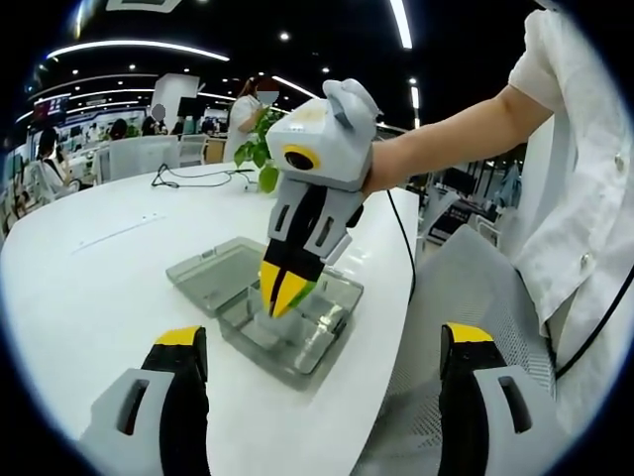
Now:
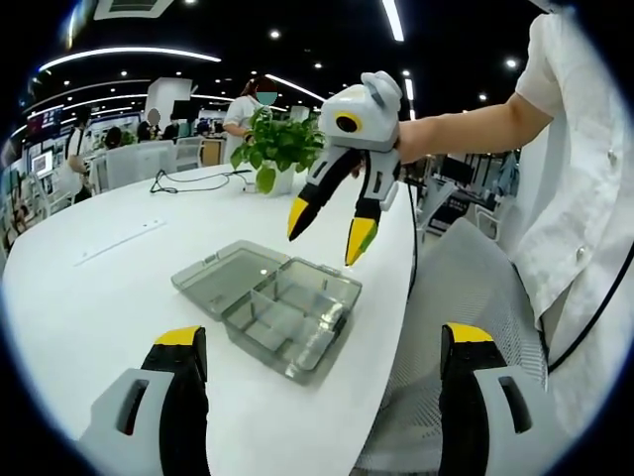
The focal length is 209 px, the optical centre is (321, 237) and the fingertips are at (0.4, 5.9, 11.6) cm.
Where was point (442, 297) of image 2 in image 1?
[443, 303]
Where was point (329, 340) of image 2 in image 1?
[327, 343]
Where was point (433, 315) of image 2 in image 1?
[434, 322]
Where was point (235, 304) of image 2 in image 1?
[230, 301]
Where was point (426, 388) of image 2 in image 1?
[426, 395]
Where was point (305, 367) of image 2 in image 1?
[302, 370]
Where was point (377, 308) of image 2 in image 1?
[378, 312]
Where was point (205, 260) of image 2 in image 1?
[202, 255]
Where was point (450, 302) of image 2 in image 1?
[451, 308]
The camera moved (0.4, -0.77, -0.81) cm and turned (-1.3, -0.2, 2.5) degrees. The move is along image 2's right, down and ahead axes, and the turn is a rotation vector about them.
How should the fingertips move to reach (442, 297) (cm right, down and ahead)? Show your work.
In image 1: (443, 303)
Lens distortion: too large to triangulate
Estimated depth ≈ 28.1 cm
Right of the camera ≈ 19.1 cm
Down from the camera ≈ 9.5 cm
Offset = (right, down, depth) - fingertips = (19.1, 9.5, 28.1) - (0.4, 5.9, 11.6) = (18.7, 3.6, 16.5) cm
Between the fingers? no
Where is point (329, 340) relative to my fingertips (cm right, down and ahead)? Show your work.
In image 1: (327, 343)
Lens distortion: small
Corrected for the turn = (327, 343) rotated by (1.3, 0.2, -2.5) degrees = (332, 337)
Shift in x = 332 - 329 = 3 px, too small to triangulate
Estimated depth ≈ 19.5 cm
Right of the camera ≈ 0.8 cm
Down from the camera ≈ 10.6 cm
Offset = (right, down, depth) - fingertips = (0.8, 10.6, 19.5) - (0.4, 5.9, 11.6) = (0.4, 4.7, 7.9) cm
Between the fingers? no
